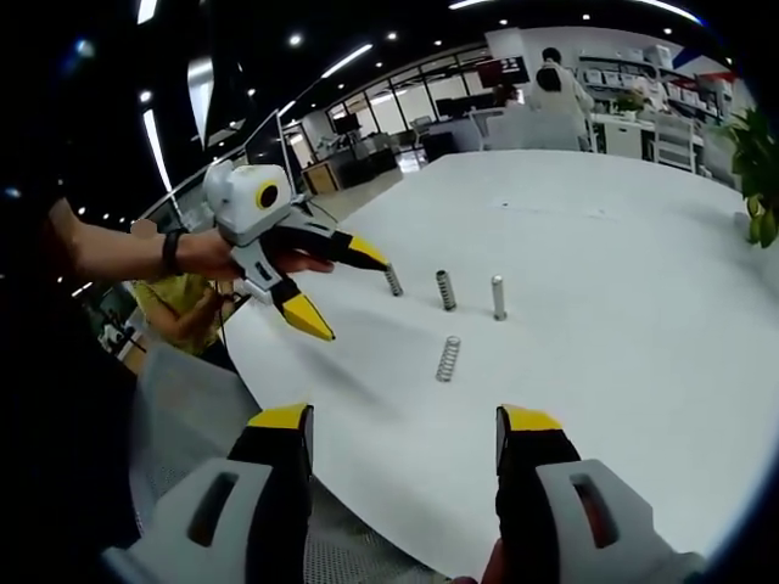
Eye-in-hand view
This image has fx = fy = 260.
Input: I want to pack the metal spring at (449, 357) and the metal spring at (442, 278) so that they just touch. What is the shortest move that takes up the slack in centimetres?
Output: 4.6 centimetres
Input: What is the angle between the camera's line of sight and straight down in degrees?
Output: 55 degrees
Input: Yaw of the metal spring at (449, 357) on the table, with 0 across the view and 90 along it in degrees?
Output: 67 degrees
